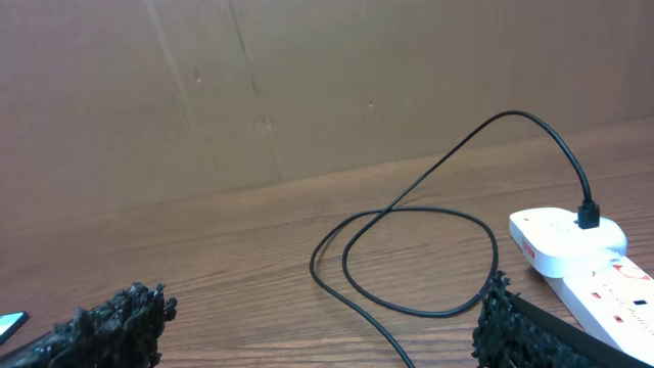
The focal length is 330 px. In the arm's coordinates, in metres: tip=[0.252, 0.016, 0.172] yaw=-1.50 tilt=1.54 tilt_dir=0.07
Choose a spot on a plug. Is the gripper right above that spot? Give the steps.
Plug: at (589, 209)
Where the gripper would land: below the image
Offset right in the image ≈ 0.196 m
Offset up in the image ≈ 0.163 m
Image right, in the arm's axes = (cos(yaw), sin(yaw)) = (cos(-1.50), sin(-1.50)) = (0.071, -0.997)
Image up, in the arm's axes = (-sin(yaw), cos(yaw)) = (0.997, 0.071)
Move = offset right * image right + offset up * image up = 0.196 * (0.071, -0.997) + 0.163 * (0.997, 0.071) = (0.176, -0.184) m
Target = tip + move = (0.252, 0.016) + (0.176, -0.184) = (0.428, -0.168) m
Length of the move = sqrt(0.176^2 + (-0.184)^2) = 0.255 m
Lined up (within 0.02 m)? 0.255 >= 0.02, so no
